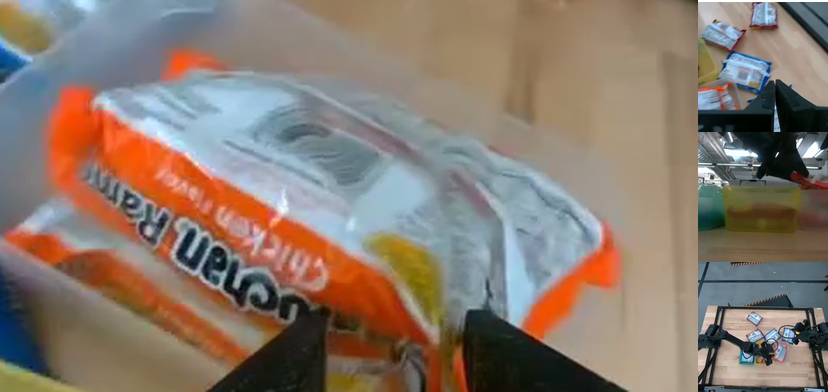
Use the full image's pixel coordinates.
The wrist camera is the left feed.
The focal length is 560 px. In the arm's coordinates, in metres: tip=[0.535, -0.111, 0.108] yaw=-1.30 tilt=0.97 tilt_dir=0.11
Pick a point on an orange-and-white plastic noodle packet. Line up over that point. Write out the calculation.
Orange-and-white plastic noodle packet: pixel (322, 254)
Spot straight below the gripper: (393, 332)
Offset right in the picture ≈ -0.015 m
Offset up in the picture ≈ 0.013 m
Picture right, in the arm's axes = (cos(yaw), sin(yaw)) = (cos(-1.30), sin(-1.30)) = (0.267, -0.964)
Picture up, in the arm's axes = (-sin(yaw), cos(yaw)) = (0.964, 0.267)
Move = offset right × picture right + offset up × picture up = -0.015 × (0.267, -0.964) + 0.013 × (0.964, 0.267) = (0.009, 0.018) m
Goal = tip + move = (0.535, -0.111) + (0.009, 0.018) = (0.544, -0.093) m
Distance to move = √(0.009² + 0.018²) = 0.02012 m
Already lined up (within 0.02 m)? 0.02012 ≥ 0.02, so no
